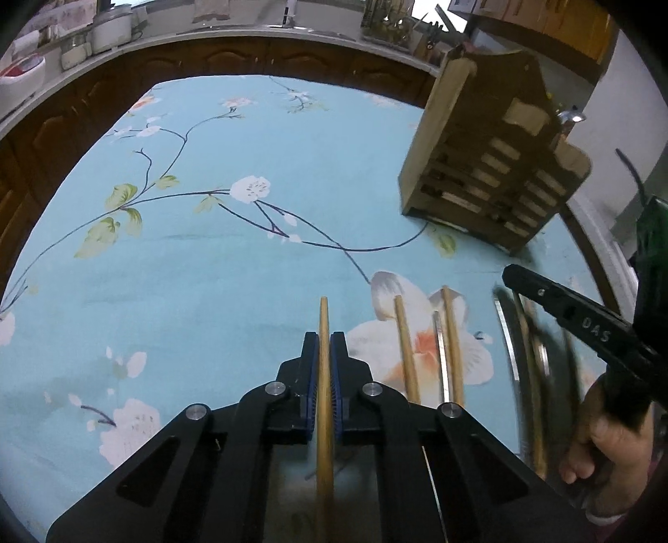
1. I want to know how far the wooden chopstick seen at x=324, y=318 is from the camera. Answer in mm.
Approx. 130 mm.
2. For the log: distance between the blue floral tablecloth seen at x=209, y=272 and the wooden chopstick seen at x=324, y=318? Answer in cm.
Approx. 7.1 cm.
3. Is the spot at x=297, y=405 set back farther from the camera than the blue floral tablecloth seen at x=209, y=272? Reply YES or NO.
NO.
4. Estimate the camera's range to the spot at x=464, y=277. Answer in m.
Approx. 0.180 m.
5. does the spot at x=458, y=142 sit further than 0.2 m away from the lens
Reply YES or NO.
NO.
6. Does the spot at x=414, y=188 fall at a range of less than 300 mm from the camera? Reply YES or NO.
YES.
